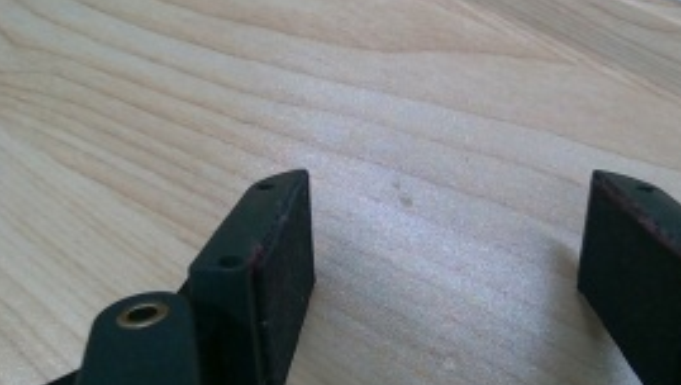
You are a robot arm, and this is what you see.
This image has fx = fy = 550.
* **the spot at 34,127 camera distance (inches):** 6
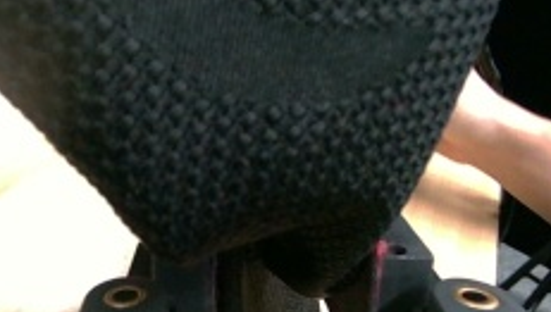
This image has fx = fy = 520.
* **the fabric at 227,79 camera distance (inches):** 2
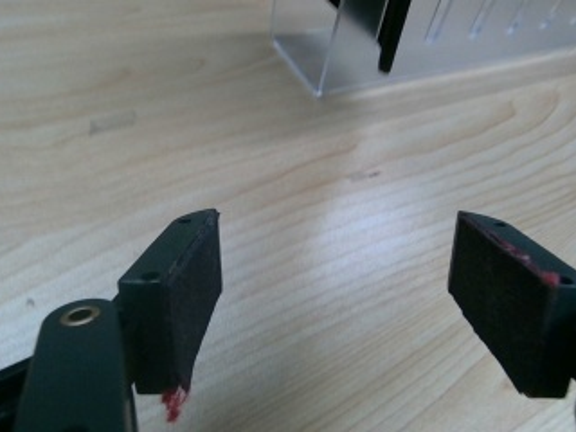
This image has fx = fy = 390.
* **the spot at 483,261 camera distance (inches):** 3
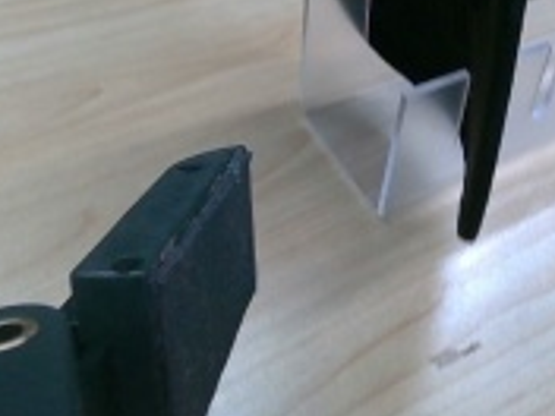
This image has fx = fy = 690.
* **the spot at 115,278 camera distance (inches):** 3
